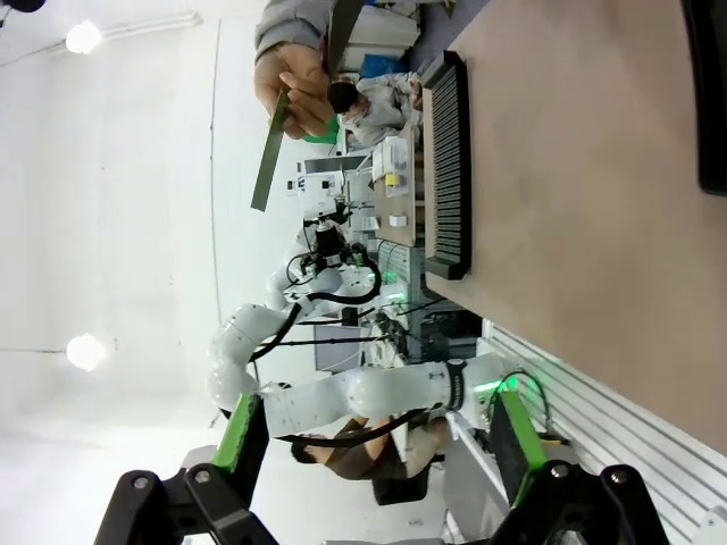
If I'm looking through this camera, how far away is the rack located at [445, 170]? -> 0.86 meters
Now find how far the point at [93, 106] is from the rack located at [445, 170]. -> 5.86 meters
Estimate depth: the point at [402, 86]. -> 2.39 meters
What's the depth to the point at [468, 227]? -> 0.80 meters
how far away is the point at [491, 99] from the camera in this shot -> 0.66 meters
